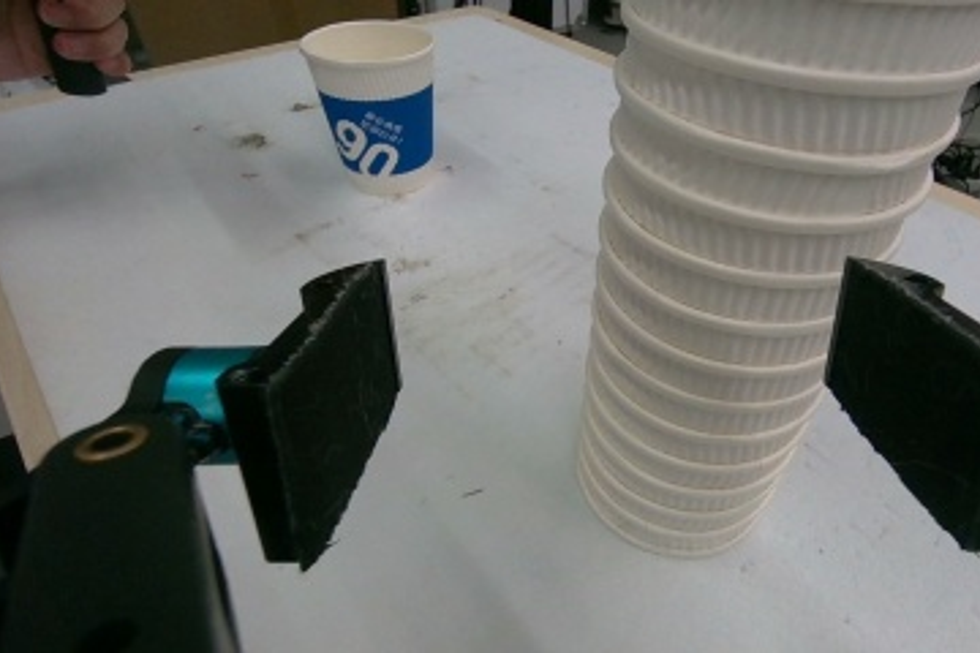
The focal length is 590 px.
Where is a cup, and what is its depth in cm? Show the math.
Location: (379, 93)
Opposite edges: (325, 108), (431, 108)
Size in the image = 431 - 325 = 106 px
True size: about 6.3 cm
Distance = focal length * true size / size in the image = 590 * 6.3 / 106 = 35.1 cm
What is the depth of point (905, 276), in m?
0.09
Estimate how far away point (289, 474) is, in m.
0.07
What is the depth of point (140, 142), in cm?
44.2
